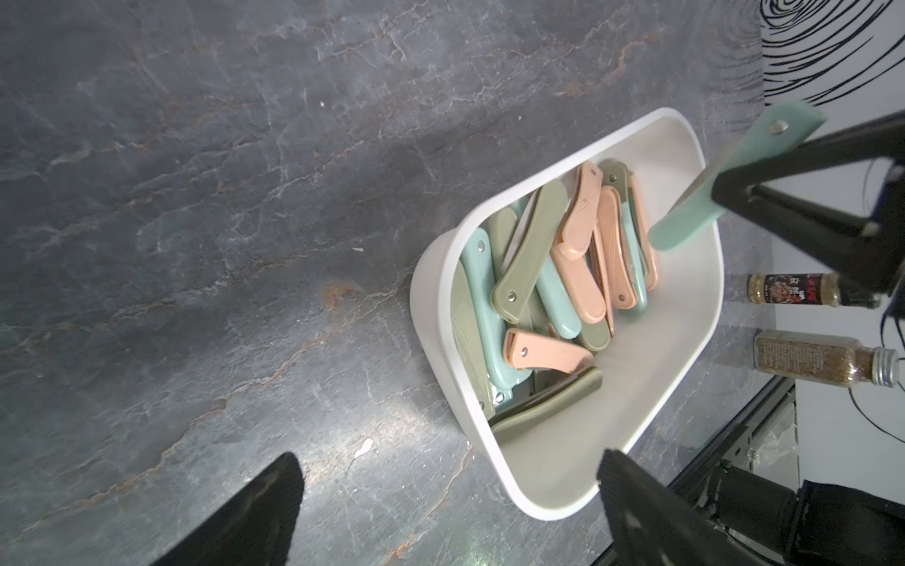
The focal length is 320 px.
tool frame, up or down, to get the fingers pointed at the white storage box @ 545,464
down
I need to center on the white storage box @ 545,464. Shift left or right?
right
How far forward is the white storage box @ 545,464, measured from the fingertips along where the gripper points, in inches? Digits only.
2.5
